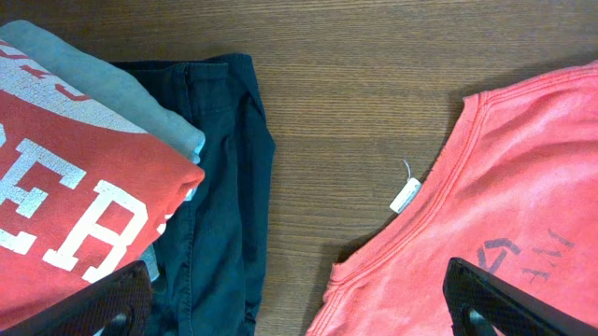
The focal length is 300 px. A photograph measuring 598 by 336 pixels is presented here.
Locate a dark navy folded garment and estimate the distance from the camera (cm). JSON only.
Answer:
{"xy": [220, 205], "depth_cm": 23.7}

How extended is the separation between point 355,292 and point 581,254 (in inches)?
7.31

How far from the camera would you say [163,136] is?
0.21 meters

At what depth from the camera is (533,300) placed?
2.65 inches

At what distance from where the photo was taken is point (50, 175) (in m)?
0.16

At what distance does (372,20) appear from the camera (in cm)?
27.9

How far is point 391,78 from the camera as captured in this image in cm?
27.3

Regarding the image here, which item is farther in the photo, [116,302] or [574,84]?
[574,84]

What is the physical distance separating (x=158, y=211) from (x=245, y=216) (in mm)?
80

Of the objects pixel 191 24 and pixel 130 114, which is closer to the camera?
pixel 130 114

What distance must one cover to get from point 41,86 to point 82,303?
0.16m

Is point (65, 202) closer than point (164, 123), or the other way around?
point (65, 202)

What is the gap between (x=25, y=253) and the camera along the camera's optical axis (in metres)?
0.16

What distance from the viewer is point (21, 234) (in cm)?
15.6

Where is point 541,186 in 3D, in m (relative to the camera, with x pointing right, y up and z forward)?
(0.201, -0.015, 0.250)

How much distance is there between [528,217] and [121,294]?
0.29 metres

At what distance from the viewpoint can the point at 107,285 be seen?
76 mm

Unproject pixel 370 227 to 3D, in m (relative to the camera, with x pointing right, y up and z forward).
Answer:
(0.061, -0.051, 0.263)
